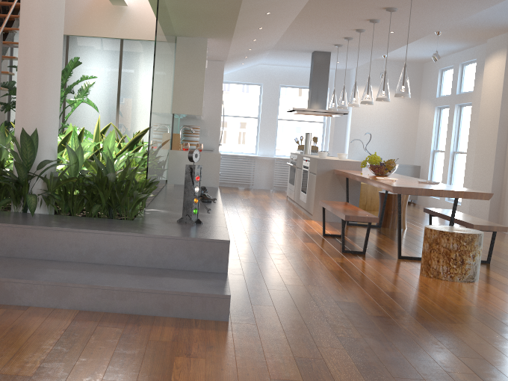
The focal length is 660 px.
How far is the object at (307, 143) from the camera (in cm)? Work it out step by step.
Edge pixels: (308, 132), (307, 154)
True size ≈ 36.0 cm
Size in pixels = √((308 - 307)² + (154 - 132)²) = 22 px
Distance = focal length × true size / size in pixels = 660 × 36.0 / 22 = 1080.0 cm
